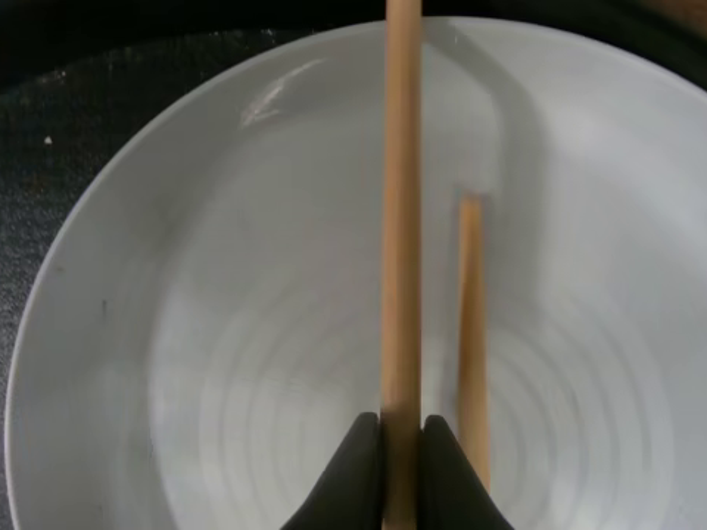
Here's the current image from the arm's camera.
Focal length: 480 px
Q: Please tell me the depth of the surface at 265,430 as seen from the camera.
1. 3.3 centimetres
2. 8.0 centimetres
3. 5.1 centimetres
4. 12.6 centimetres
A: 4
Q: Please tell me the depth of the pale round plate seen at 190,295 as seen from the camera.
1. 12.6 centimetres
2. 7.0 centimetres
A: 1
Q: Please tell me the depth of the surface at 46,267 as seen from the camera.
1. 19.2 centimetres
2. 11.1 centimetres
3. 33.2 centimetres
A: 2
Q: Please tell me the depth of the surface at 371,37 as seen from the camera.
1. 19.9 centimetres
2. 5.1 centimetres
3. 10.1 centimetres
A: 3
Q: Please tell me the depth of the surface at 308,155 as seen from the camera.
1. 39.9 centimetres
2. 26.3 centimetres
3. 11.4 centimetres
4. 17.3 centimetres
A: 3
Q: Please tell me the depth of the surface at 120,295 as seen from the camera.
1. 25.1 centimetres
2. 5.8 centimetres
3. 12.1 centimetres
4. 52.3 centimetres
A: 3
